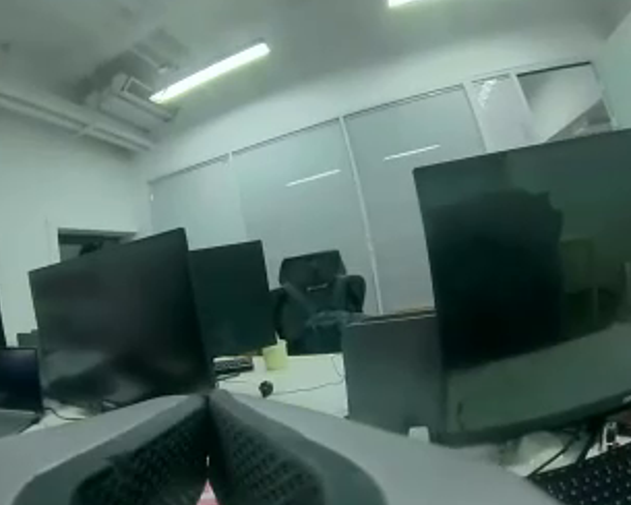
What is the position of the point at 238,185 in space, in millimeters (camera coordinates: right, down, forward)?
(-850, -776, 3486)

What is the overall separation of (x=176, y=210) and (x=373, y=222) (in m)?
2.32

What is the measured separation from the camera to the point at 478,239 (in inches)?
16.43

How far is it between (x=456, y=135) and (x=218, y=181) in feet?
8.59

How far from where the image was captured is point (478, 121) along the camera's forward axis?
10.134 ft

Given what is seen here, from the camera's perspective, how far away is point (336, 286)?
171.1cm

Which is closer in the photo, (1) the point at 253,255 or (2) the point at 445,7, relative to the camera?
(1) the point at 253,255

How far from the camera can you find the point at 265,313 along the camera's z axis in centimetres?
109.2

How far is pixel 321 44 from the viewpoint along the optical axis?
332.3 centimetres

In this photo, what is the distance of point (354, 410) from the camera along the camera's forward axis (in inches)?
23.18

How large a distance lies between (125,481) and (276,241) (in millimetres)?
3371

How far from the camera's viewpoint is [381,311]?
322.5 centimetres

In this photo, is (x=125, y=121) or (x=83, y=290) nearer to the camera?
(x=83, y=290)

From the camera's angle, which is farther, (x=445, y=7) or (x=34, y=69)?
(x=445, y=7)

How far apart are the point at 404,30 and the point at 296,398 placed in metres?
3.82

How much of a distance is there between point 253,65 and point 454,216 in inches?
152.54

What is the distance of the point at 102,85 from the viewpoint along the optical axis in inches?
110.35

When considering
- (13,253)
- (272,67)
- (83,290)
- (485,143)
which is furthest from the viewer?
(272,67)

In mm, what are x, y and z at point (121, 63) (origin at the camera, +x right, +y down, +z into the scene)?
(-2085, -2228, 2753)

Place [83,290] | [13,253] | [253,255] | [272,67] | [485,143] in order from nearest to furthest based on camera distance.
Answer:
[83,290] < [253,255] < [13,253] < [485,143] < [272,67]

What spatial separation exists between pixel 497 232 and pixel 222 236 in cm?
335.5

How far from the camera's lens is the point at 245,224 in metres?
3.46

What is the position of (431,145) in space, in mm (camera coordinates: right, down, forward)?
(1196, -1033, 3172)
